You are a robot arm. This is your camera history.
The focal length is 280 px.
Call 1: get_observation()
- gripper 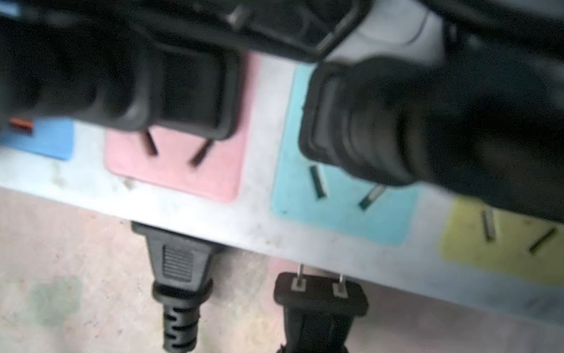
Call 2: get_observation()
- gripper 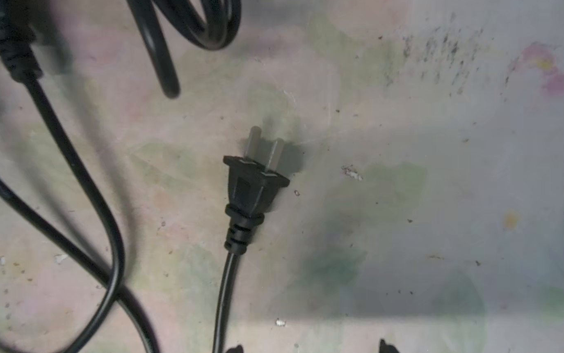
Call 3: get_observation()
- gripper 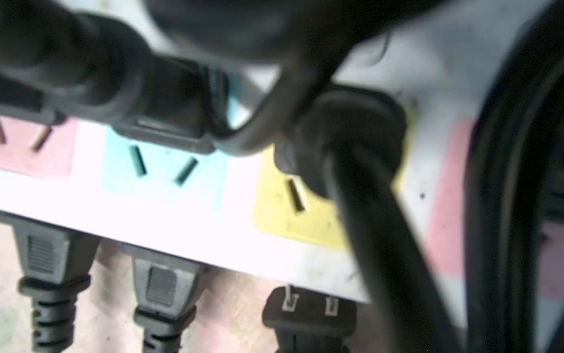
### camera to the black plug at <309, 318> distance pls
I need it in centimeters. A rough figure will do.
8 centimeters

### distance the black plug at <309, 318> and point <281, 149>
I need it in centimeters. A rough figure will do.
5 centimeters

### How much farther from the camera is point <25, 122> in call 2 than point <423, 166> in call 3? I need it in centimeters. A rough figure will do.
8 centimeters

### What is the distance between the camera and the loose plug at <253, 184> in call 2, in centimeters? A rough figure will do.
12 centimeters

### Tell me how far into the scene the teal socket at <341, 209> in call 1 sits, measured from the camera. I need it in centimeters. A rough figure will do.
7 centimeters

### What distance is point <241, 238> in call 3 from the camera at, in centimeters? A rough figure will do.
8 centimeters

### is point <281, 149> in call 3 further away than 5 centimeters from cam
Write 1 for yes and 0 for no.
1

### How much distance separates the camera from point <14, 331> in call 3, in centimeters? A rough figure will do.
12 centimeters

